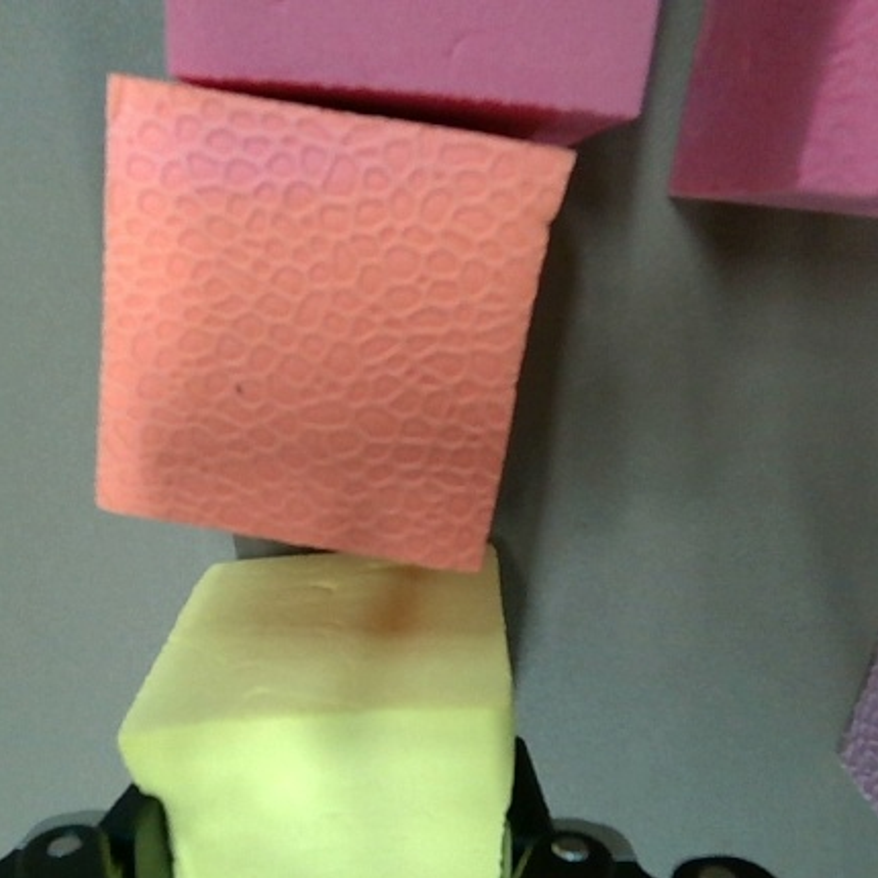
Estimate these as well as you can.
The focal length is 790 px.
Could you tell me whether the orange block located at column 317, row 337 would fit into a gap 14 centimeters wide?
Yes
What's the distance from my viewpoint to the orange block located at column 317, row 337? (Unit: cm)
10.7 centimeters
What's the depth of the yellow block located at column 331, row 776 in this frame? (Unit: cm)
12.5 centimeters
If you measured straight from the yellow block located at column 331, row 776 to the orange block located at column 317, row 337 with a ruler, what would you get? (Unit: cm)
6.8 centimeters
